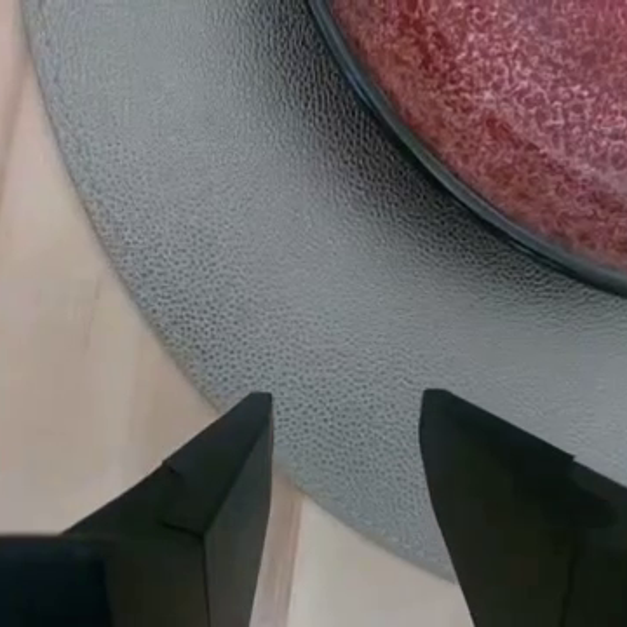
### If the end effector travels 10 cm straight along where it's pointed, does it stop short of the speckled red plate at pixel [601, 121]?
no

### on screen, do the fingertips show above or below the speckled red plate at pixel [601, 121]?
In the image, the fingertips are below the speckled red plate at pixel [601, 121].

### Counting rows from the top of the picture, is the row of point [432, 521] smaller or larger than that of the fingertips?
The row number is larger for point [432, 521].

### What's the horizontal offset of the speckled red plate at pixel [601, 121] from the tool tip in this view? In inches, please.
I'd say 2.5 in to the right.

